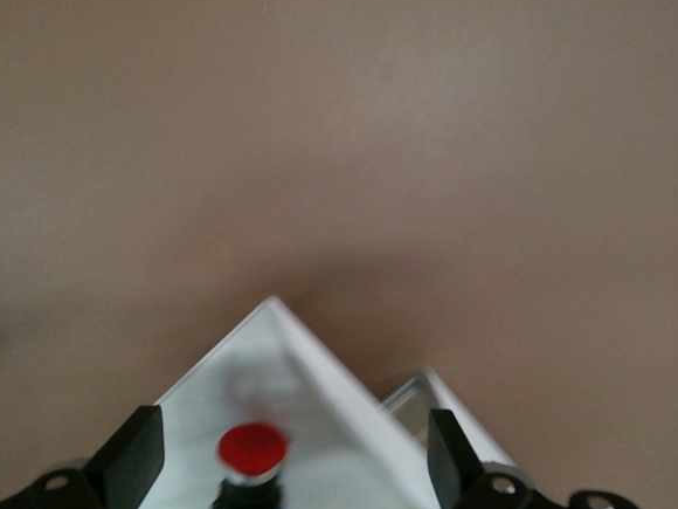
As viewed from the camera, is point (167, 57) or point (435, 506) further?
point (167, 57)

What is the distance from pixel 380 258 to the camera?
0.398 metres

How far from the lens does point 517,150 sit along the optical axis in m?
0.381

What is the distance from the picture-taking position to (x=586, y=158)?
381mm

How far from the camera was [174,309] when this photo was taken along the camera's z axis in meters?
0.411

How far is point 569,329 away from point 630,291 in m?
0.060

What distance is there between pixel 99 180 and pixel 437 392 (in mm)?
353

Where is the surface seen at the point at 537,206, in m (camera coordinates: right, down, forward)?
(0.169, -0.041, 0.388)

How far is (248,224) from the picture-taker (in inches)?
15.64

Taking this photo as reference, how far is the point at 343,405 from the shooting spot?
26.1 centimetres

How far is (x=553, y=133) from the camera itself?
1.241ft

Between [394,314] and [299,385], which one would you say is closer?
[299,385]

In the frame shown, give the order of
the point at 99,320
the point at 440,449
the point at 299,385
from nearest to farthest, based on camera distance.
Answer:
the point at 440,449
the point at 299,385
the point at 99,320

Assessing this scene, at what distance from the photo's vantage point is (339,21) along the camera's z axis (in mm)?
370

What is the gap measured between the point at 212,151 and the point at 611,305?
0.375m

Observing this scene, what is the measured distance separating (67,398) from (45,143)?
240 mm

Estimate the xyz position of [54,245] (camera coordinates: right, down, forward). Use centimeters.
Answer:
(-26.0, -0.9, 40.6)
